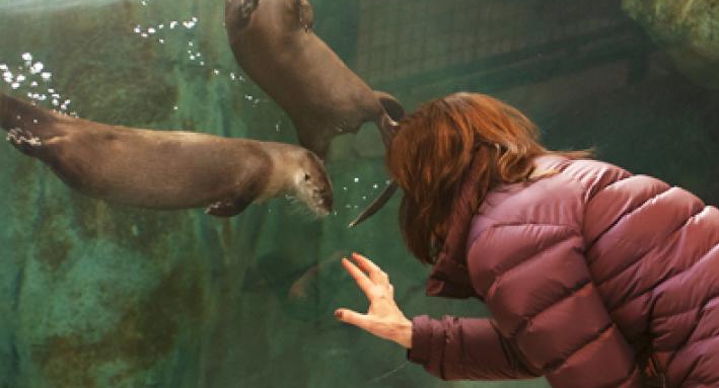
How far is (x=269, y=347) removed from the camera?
2940 millimetres

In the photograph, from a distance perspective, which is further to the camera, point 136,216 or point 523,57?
point 523,57

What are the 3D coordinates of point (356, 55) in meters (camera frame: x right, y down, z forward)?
(-0.01, -0.29, 2.91)

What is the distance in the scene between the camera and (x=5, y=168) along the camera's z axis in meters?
2.47

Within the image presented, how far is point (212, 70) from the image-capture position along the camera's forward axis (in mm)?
2697

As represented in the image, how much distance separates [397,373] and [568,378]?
1043 mm

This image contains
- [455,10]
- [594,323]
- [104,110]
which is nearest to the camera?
[594,323]

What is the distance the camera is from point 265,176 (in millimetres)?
2837

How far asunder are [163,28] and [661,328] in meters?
1.09

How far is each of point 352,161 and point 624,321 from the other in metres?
0.89

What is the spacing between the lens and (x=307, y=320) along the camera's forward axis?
2989 millimetres

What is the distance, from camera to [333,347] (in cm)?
304

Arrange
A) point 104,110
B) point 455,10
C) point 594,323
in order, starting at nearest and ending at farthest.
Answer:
point 594,323 → point 104,110 → point 455,10

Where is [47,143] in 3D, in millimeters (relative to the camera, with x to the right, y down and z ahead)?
(-578, -94, 2521)

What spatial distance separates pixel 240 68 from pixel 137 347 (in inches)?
23.6

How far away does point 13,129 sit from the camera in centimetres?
247

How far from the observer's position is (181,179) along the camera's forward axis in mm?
2708

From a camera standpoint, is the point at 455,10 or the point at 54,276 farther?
the point at 455,10

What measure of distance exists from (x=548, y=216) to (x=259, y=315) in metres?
0.92

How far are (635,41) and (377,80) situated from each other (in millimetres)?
869

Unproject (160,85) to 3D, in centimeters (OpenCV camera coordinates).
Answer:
(-38, -21, 264)

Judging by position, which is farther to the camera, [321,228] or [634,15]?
[634,15]

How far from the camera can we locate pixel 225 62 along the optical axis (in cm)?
272
